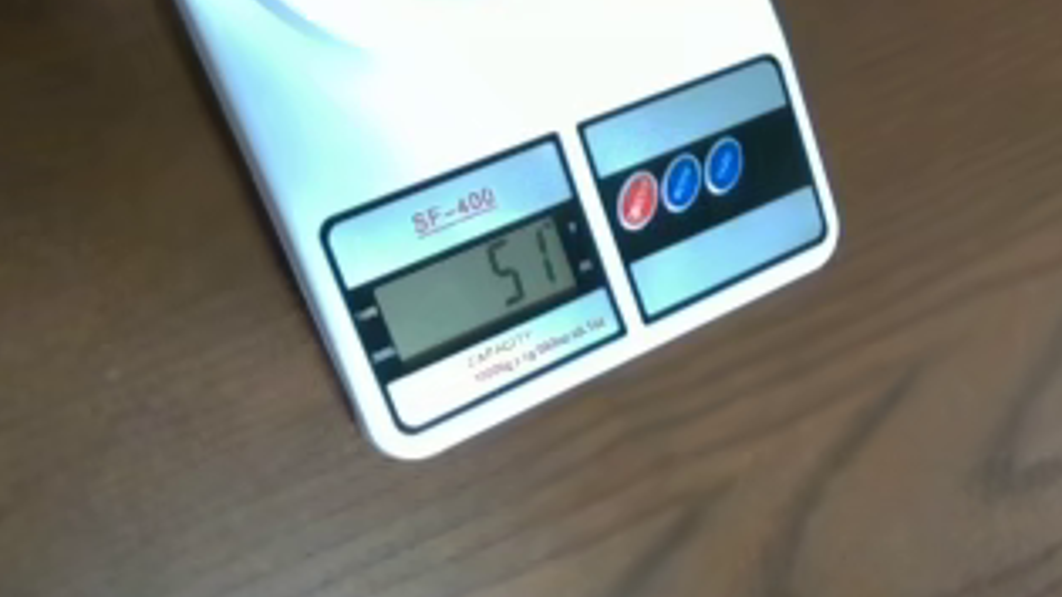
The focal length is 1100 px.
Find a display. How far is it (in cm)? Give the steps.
Pixel: (504, 274)
Opposite edges: (389, 325), (562, 250)
Size in pixels = √((562 − 389)² + (325 − 250)²) = 189 px
Actual size ≈ 4.9 cm
Depth = focal length × actual size ÷ size in pixels = 1100 × 4.9 ÷ 189 = 28.5 cm
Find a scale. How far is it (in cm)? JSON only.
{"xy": [534, 156], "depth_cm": 27.6}
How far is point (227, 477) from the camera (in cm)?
26.5
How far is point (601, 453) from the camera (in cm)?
30.3
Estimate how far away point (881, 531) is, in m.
0.34
